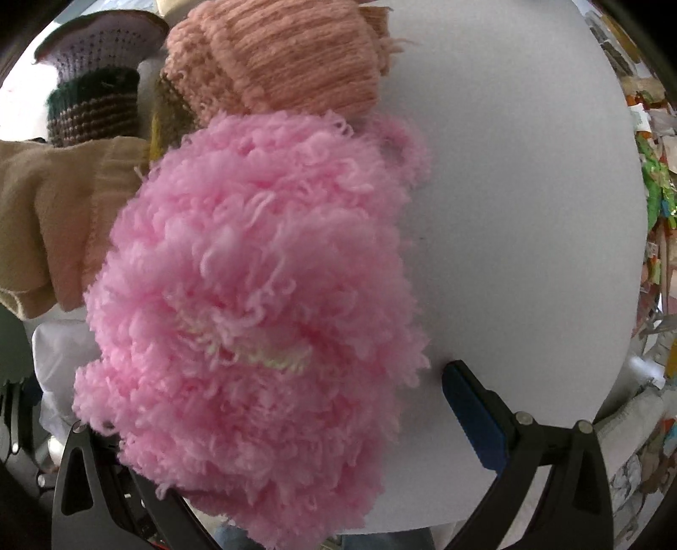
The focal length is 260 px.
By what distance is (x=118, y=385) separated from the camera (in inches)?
1.45

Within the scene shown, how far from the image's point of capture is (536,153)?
0.216 ft

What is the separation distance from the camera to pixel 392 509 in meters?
0.112

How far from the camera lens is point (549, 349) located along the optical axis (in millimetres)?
84
